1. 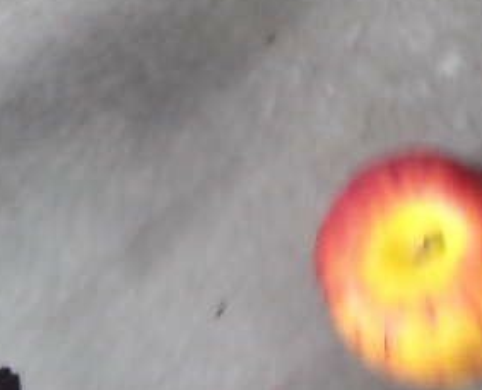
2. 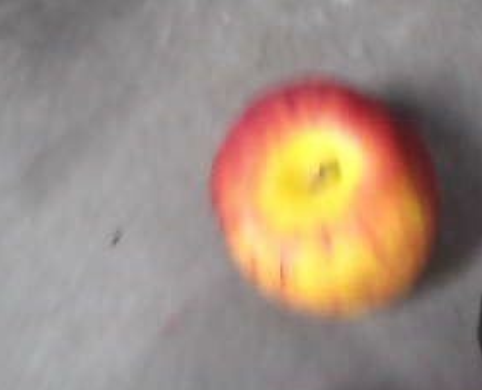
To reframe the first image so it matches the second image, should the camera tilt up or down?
down
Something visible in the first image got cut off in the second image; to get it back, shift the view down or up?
up
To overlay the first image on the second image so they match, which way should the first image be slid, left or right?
left
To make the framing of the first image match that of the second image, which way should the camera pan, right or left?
right
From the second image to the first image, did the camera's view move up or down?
up
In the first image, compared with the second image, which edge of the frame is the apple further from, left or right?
left
